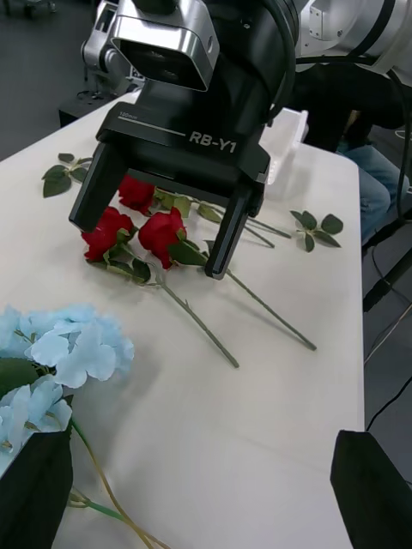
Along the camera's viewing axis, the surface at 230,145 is 219 mm out.
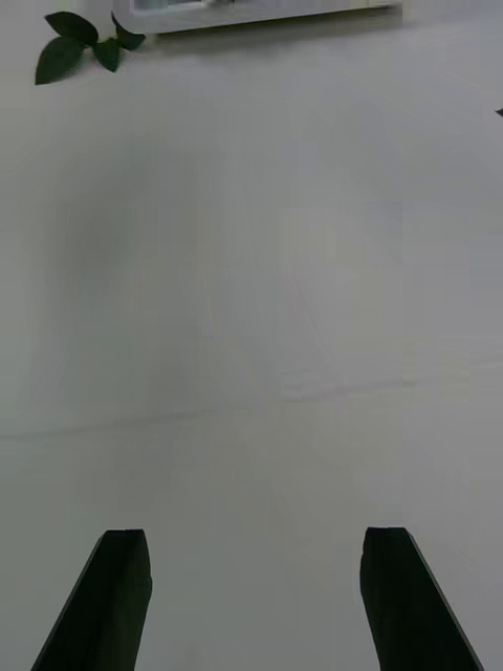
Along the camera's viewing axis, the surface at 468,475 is 265 mm out.
